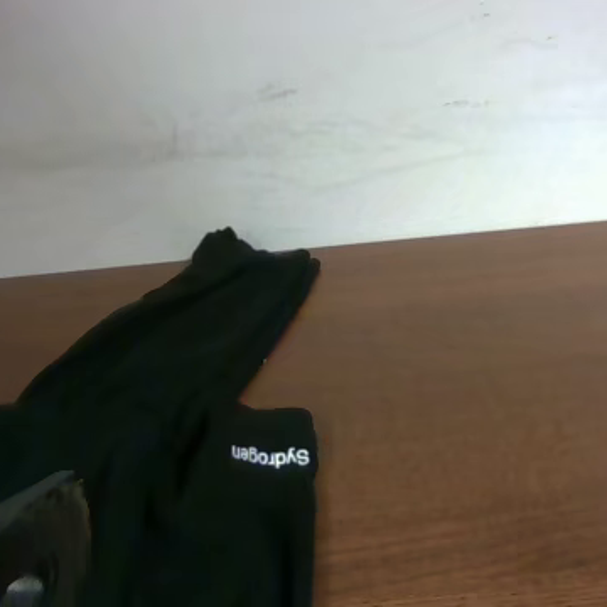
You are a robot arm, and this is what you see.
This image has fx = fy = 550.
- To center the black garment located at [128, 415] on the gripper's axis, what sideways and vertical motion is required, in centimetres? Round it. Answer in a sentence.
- It's 15 centimetres left and 15 centimetres down in the gripper's frame.
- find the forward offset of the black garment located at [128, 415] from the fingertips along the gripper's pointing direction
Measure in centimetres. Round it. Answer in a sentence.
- The gripper's remaining advance to be level with the black garment located at [128, 415] is 22 centimetres.
